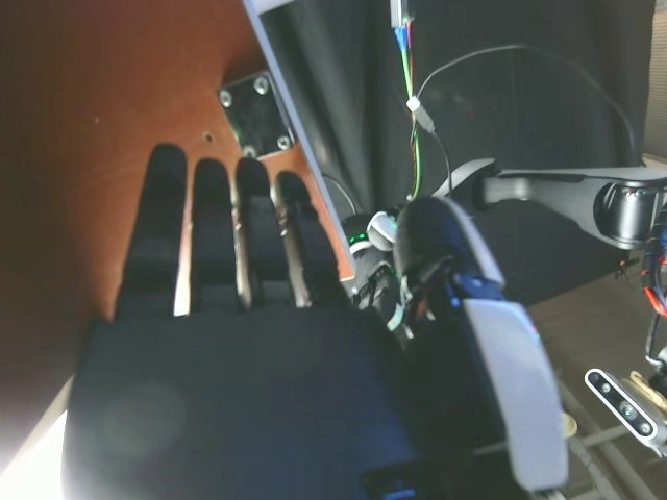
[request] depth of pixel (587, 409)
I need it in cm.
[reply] Pixel (587, 409) sits about 187.5 cm away.
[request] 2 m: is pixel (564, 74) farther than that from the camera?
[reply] Nope.
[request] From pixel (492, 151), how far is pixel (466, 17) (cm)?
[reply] Best guess: 32.7 cm.
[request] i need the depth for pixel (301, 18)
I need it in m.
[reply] Approximately 0.671 m.
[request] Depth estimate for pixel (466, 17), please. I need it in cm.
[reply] Its depth is about 72.9 cm.
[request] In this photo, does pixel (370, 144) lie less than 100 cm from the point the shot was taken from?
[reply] Yep.
